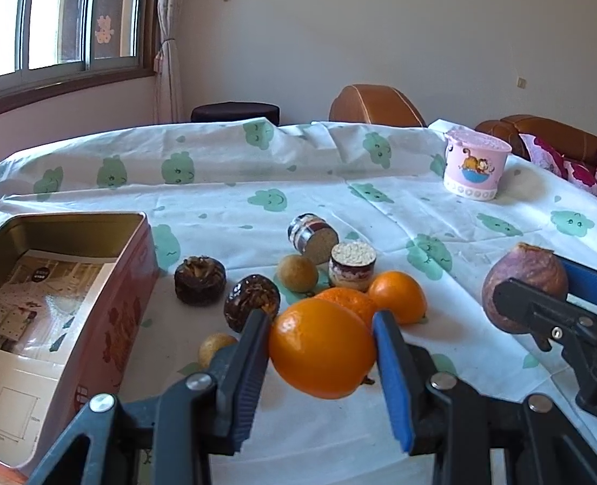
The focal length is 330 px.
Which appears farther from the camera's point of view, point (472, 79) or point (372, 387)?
point (472, 79)

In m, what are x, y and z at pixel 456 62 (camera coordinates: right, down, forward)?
(1.228, -1.430, 2.119)

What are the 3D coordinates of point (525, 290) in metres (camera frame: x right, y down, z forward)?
(0.099, 0.022, 0.119)

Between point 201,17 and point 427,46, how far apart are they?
176.1cm

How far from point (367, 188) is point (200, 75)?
2364 mm

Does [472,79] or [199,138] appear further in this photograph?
[472,79]

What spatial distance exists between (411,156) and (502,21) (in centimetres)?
262.6

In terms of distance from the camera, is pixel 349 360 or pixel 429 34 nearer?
pixel 349 360

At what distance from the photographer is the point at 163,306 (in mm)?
211

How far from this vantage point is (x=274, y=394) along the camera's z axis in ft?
0.521

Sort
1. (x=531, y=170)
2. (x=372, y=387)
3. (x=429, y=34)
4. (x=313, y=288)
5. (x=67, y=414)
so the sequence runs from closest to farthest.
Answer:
1. (x=67, y=414)
2. (x=372, y=387)
3. (x=313, y=288)
4. (x=531, y=170)
5. (x=429, y=34)

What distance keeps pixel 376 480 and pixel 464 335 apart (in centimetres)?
12.0

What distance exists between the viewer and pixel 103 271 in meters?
0.231

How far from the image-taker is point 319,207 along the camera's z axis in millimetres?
351

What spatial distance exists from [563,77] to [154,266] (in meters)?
3.438

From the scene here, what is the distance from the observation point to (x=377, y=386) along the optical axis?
6.49 inches

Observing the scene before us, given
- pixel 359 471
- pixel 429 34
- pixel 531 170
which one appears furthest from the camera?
pixel 429 34

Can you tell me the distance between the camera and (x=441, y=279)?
0.250m

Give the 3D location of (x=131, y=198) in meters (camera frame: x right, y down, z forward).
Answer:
(-0.197, -0.051, 0.351)

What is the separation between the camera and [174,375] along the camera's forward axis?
164mm

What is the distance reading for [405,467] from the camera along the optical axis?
0.121m

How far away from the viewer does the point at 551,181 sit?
0.388 metres

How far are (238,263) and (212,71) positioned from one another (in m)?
2.470
